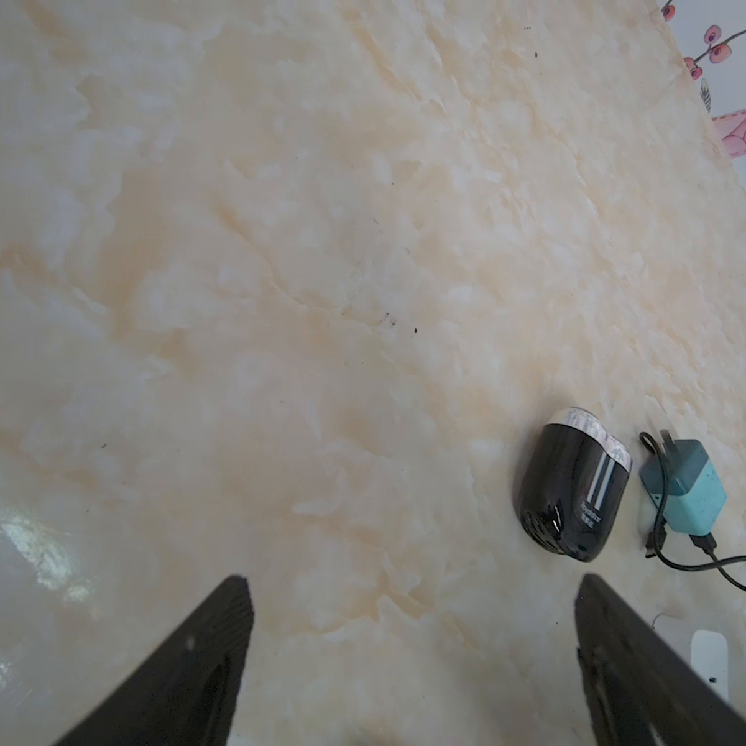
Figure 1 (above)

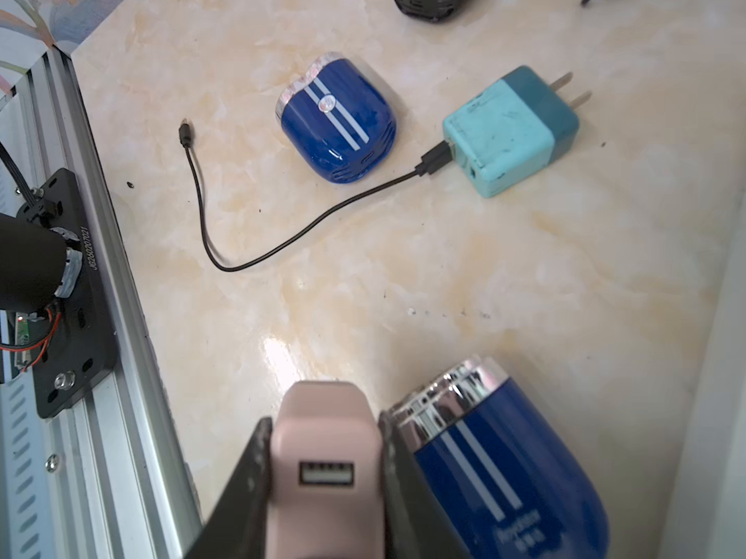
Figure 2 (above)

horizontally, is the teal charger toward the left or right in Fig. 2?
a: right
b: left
a
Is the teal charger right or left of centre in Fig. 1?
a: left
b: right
b
